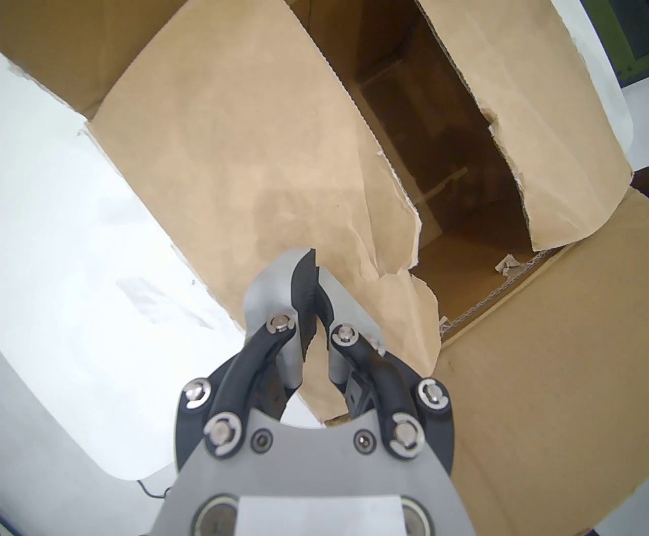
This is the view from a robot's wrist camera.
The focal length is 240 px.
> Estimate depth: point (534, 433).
12.1 cm
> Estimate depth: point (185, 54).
12.4 cm
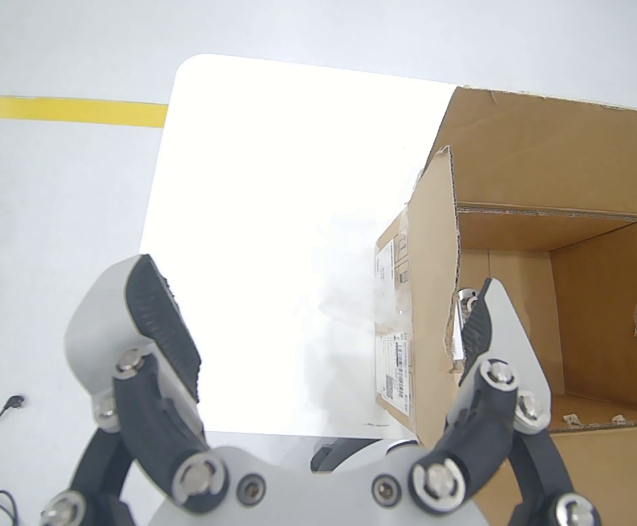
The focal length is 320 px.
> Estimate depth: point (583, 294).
44.2 cm
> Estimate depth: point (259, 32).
130.3 cm
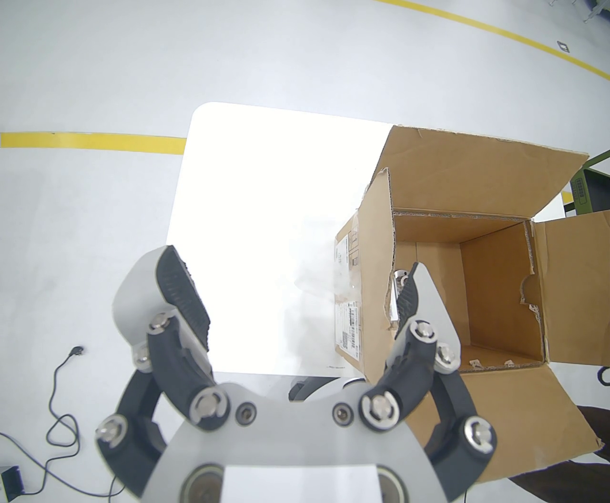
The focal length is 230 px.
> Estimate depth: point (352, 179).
52.7 cm
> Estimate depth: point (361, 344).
29.5 cm
